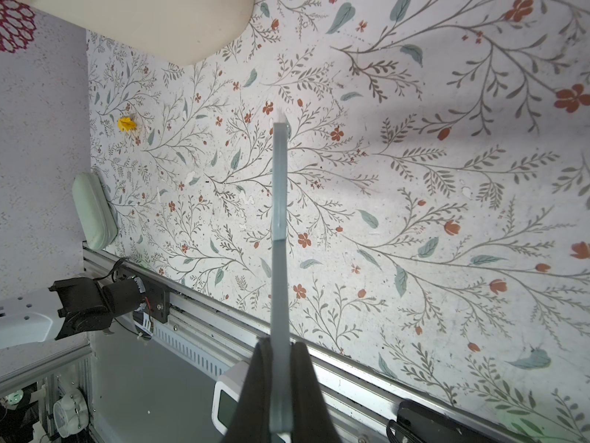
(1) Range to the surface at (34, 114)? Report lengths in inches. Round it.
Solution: 22 inches
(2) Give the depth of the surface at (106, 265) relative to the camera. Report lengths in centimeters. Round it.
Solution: 60 centimeters
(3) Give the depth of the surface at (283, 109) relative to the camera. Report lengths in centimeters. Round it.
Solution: 31 centimeters
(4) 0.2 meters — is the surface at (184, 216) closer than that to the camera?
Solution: no
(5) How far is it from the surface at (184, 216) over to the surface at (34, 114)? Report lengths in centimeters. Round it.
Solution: 50 centimeters
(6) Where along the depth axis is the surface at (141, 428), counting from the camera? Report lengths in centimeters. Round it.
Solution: 58 centimeters
